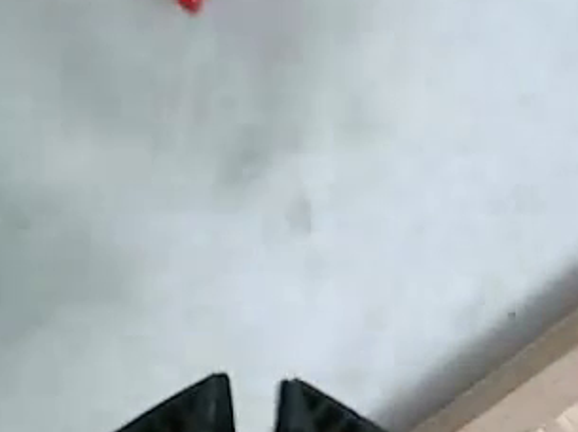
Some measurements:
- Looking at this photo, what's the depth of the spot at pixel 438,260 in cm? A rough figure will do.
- 15 centimeters
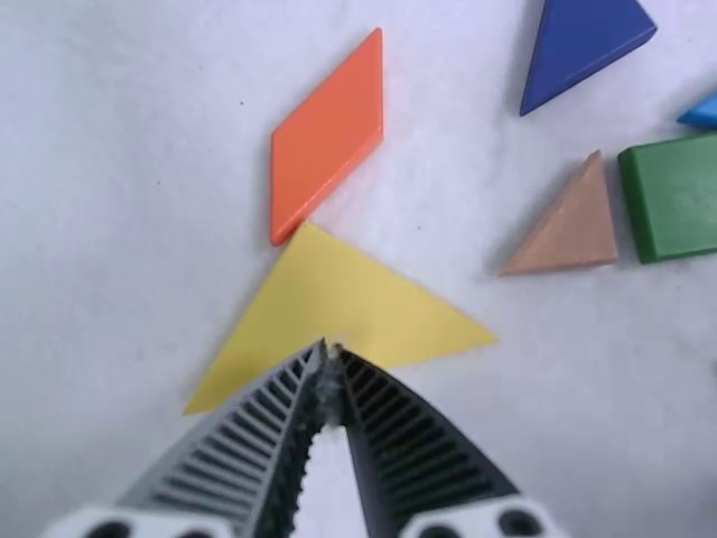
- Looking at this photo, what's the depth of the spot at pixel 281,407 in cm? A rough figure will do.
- 10 centimeters
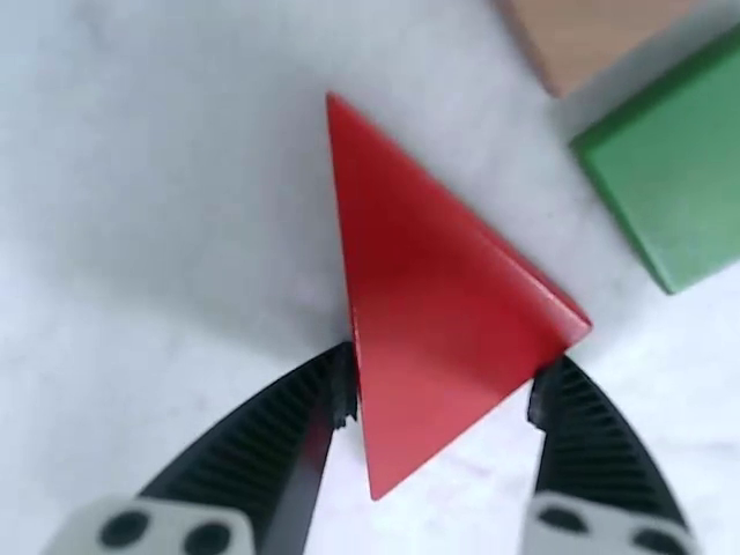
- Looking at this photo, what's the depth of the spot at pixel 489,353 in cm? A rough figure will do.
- 13 centimeters
